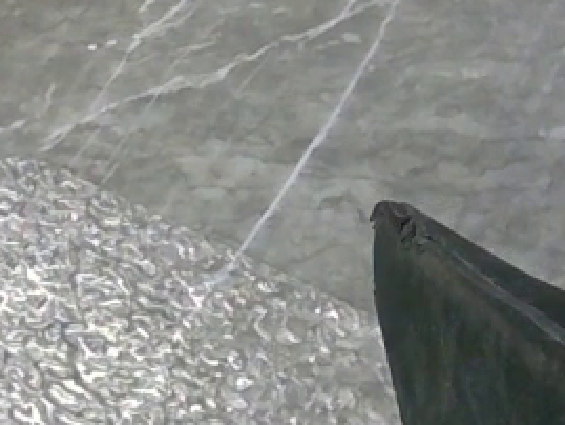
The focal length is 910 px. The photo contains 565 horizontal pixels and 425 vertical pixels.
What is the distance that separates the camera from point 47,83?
0.458 metres

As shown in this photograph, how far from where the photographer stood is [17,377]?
418 mm

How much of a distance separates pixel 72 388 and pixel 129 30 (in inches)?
7.14

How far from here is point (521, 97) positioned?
0.447 m

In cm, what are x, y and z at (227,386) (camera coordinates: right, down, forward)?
(-2.6, 7.5, 41.5)

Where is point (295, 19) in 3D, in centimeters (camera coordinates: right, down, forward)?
(0.6, -9.8, 46.3)

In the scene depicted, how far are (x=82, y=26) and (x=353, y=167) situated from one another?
159 mm

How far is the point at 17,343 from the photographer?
422 millimetres

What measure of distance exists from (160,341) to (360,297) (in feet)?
0.301

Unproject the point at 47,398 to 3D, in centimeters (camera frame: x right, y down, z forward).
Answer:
(-10.7, 8.4, 41.5)

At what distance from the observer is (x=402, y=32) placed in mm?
458

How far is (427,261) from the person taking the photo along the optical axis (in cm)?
12.5

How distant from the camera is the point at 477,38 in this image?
456 millimetres

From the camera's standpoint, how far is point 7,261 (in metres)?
0.433

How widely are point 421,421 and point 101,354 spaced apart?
308mm

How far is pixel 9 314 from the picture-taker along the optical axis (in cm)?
42.6

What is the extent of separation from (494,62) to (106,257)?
0.682ft
